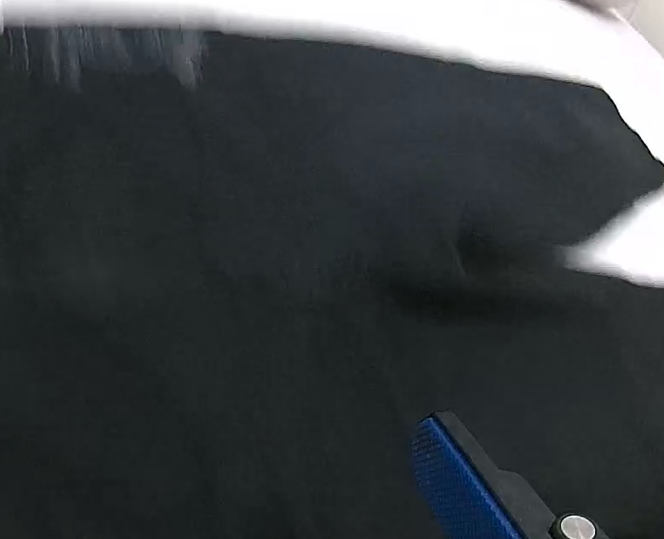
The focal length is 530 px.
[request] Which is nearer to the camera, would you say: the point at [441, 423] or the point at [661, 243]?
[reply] Looks like the point at [441, 423].
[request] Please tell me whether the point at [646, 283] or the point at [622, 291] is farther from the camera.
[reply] That would be the point at [646, 283].
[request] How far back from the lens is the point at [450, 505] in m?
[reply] Estimated at 0.101 meters.
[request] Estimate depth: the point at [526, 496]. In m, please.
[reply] Roughly 0.087 meters.
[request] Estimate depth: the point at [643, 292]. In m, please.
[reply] Roughly 0.343 meters from the viewpoint.
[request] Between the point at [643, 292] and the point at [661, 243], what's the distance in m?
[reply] I'd say 0.133 meters.
